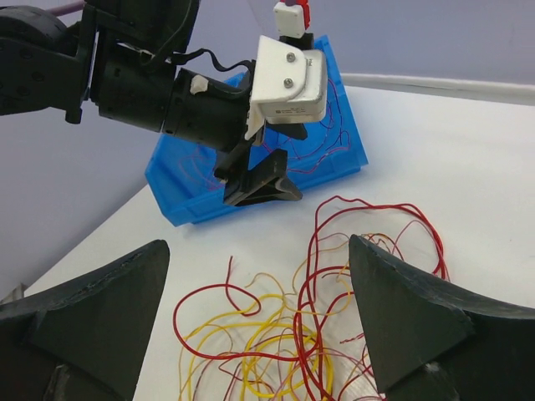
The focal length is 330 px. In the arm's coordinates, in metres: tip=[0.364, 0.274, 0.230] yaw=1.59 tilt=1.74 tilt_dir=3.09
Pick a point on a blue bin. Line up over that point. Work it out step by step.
Blue bin: pixel (185, 171)
Going straight down, the gripper lands at: (366, 400)
Gap right in the image ≈ -0.212 m
Gap up in the image ≈ 0.369 m
Image right, in the arm's axes = (cos(yaw), sin(yaw)) = (cos(1.59), sin(1.59)) = (-0.019, 1.000)
Image up, in the arm's axes = (-sin(yaw), cos(yaw)) = (-1.000, -0.019)
Move = gap right · image right + gap up · image up = -0.212 · (-0.019, 1.000) + 0.369 · (-1.000, -0.019) = (-0.365, -0.219) m
Goal = tip + move = (0.364, 0.274) + (-0.365, -0.219) = (-0.001, 0.055) m
Distance to move = √((-0.365)² + (-0.219)²) = 0.426 m
Lined up already (within 0.02 m)? 0.426 ≥ 0.02, so no
